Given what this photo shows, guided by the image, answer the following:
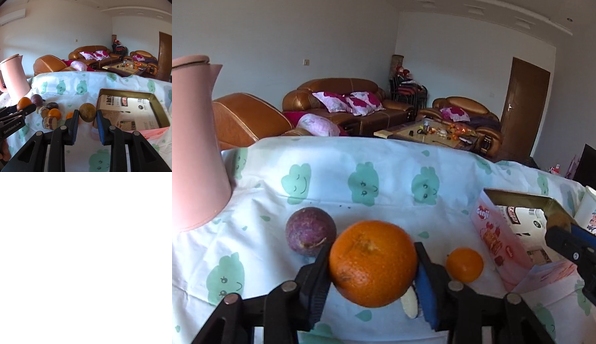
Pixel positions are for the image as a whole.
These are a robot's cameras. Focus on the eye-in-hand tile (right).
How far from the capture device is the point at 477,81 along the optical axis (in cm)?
366.6

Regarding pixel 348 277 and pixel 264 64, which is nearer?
pixel 348 277

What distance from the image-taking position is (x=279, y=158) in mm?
272

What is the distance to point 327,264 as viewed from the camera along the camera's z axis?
8.8 cm

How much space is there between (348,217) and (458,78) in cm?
445.7

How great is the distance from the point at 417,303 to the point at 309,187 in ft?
0.685

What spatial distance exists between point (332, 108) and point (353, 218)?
7.120 feet

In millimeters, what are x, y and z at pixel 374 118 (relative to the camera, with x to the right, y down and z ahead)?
(-108, -694, 2572)

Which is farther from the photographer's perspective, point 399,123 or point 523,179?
point 399,123

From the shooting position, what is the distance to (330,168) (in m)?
0.282

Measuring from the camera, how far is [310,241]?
0.160 metres

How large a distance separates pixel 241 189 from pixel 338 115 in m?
1.946

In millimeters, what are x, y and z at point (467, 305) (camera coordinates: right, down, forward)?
(32, 48, 58)

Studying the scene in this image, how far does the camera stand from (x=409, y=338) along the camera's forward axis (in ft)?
0.389

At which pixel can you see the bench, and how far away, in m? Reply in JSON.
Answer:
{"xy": [395, 182], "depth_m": 0.295}

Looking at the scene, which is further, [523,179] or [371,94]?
[371,94]

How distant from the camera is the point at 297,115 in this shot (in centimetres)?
127.8

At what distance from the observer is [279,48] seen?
6.230 feet
